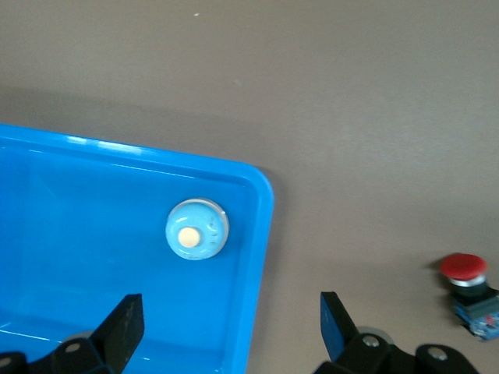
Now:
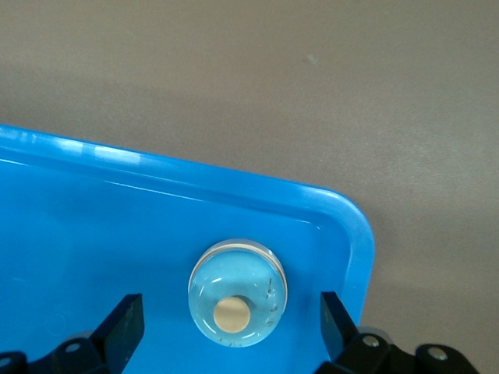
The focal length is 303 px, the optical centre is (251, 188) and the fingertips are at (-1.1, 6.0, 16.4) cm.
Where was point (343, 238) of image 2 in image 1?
[256, 193]
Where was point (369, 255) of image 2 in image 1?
[270, 202]
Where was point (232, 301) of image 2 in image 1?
[189, 230]
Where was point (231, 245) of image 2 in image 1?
[190, 201]
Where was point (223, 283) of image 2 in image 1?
[184, 221]
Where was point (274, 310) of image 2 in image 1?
[215, 235]
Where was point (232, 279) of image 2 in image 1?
[189, 218]
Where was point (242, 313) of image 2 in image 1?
[195, 236]
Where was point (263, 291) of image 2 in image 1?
[208, 224]
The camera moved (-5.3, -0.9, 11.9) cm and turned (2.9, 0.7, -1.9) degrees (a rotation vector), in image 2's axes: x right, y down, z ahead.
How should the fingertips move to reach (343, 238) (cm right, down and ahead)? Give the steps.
Match in image 1: (256, 193)
Lens distortion: small
Corrected for the turn = (256, 193) rotated by (-2.9, -0.7, 1.9) degrees = (252, 208)
Parallax in x = 252 - 343 = -91 px
Pixels from centre = 252 - 251 = 1 px
Depth = (focal length · move right - pixels from centre · move ahead) / parallax = (303 · (-5.3) - 1 · 11.9) / (-91) = (-1605.9 - 11.9) / (-91) = -1617.8 / (-91) = 17.8 cm
Right of the camera = (x - centre x) · depth / focal length = (343 - 251) · 17.8 / 303 = 5.4 cm
Down from the camera = (y - centre y) · depth / focal length = (238 - 188) · 17.8 / 303 = 2.9 cm
From the fingertips = (right, down, depth) - fingertips = (5.4, 2.9, 17.8) - (-1.1, 6.0, 16.4) = (6.5, -3.1, 1.4) cm
If I closed now, would that point be between the fingertips? no
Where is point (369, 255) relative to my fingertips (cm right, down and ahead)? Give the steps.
Match in image 1: (270, 202)
Lens distortion: small
Corrected for the turn = (270, 202) rotated by (-2.9, -0.7, 1.9) degrees = (266, 218)
Parallax in x = 266 - 369 = -103 px
Pixels from centre = 266 - 251 = 15 px
Depth = (focal length · move right - pixels from centre · move ahead) / parallax = (303 · (-5.3) - 15 · 11.9) / (-103) = (-1605.9 - 178.5) / (-103) = -1784.4 / (-103) = 17.3 cm
Right of the camera = (x - centre x) · depth / focal length = (369 - 251) · 17.3 / 303 = 6.7 cm
Down from the camera = (y - centre y) · depth / focal length = (255 - 188) · 17.3 / 303 = 3.8 cm
From the fingertips = (right, down, depth) - fingertips = (6.7, 3.8, 17.3) - (-1.1, 6.0, 16.4) = (7.8, -2.2, 0.9) cm
If I closed now, would that point be between the fingertips? no
